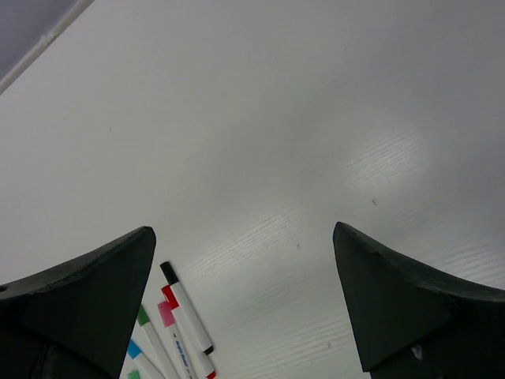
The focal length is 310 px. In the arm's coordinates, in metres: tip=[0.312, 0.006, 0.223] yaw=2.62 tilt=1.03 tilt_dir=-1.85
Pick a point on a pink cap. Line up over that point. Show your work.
Pink cap: pixel (164, 313)
Spot straight below the gripper: (320, 228)
Offset right in the image ≈ -0.198 m
Offset up in the image ≈ -0.106 m
Image right, in the arm's axes = (cos(yaw), sin(yaw)) = (cos(2.62), sin(2.62)) = (-0.867, 0.498)
Image up, in the arm's axes = (-sin(yaw), cos(yaw)) = (-0.498, -0.867)
Move = offset right × image right + offset up × image up = -0.198 × (-0.867, 0.498) + (-0.106) × (-0.498, -0.867) = (0.224, -0.007) m
Target = tip + move = (0.312, 0.006) + (0.224, -0.007) = (0.536, -0.001) m
Length of the move = √(0.224² + (-0.007)²) = 0.224 m
Lined up before the move (within 0.02 m)? 0.224 ≥ 0.02, so no
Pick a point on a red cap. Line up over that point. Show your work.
Red cap: pixel (170, 296)
Spot straight below the gripper: (320, 228)
Offset right in the image ≈ -0.190 m
Offset up in the image ≈ -0.084 m
Image right, in the arm's axes = (cos(yaw), sin(yaw)) = (cos(2.62), sin(2.62)) = (-0.867, 0.498)
Image up, in the arm's axes = (-sin(yaw), cos(yaw)) = (-0.498, -0.867)
Move = offset right × image right + offset up × image up = -0.190 × (-0.867, 0.498) + (-0.084) × (-0.498, -0.867) = (0.207, -0.022) m
Target = tip + move = (0.312, 0.006) + (0.207, -0.022) = (0.519, -0.016) m
Length of the move = √(0.207² + (-0.022)²) = 0.208 m
Lined up before the move (within 0.02 m)? 0.208 ≥ 0.02, so no
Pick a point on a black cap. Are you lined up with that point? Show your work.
Black cap: pixel (167, 272)
Spot straight below the gripper: (320, 228)
Offset right in the image ≈ -0.192 m
Offset up in the image ≈ -0.054 m
Image right, in the arm's axes = (cos(yaw), sin(yaw)) = (cos(2.62), sin(2.62)) = (-0.867, 0.498)
Image up, in the arm's axes = (-sin(yaw), cos(yaw)) = (-0.498, -0.867)
Move = offset right × image right + offset up × image up = -0.192 × (-0.867, 0.498) + (-0.054) × (-0.498, -0.867) = (0.193, -0.049) m
Target = tip + move = (0.312, 0.006) + (0.193, -0.049) = (0.505, -0.043) m
Length of the move = √(0.193² + (-0.049)²) = 0.199 m
Lined up (within 0.02 m)? 0.199 ≥ 0.02, so no
